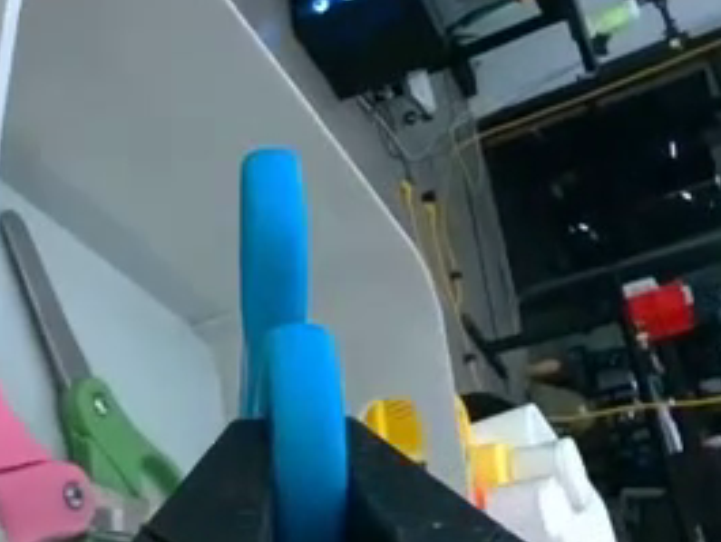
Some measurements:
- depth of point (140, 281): 10.7 inches.
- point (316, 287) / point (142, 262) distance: 2.2 inches.
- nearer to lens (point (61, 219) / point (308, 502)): Point (308, 502).
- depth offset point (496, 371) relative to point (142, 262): 181.2 inches.
